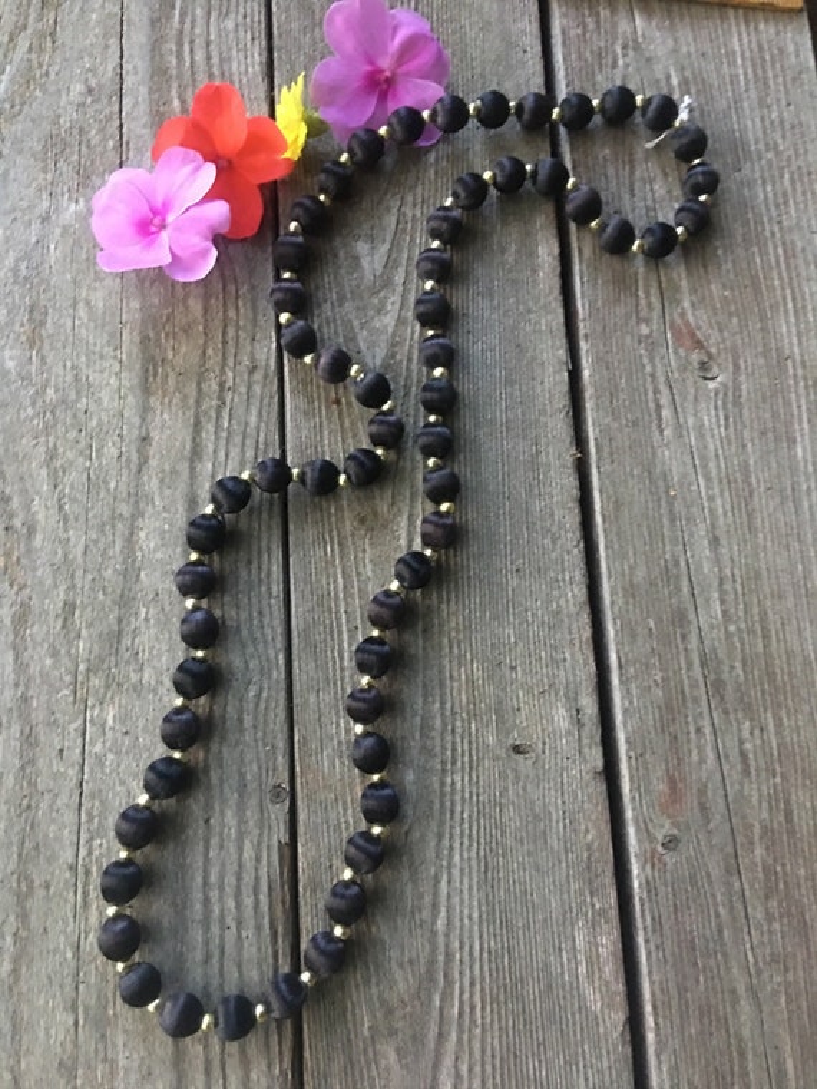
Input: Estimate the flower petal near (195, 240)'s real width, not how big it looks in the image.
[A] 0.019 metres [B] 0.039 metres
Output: A
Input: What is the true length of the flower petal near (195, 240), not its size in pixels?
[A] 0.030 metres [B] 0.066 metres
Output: A
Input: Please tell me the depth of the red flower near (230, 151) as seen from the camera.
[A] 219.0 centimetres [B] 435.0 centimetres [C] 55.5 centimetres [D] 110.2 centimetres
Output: C
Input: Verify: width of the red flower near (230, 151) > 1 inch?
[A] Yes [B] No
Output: A
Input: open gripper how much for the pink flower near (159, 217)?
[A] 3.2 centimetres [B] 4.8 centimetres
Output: B
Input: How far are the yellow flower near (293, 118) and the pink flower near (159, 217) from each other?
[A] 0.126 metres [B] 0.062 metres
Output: B
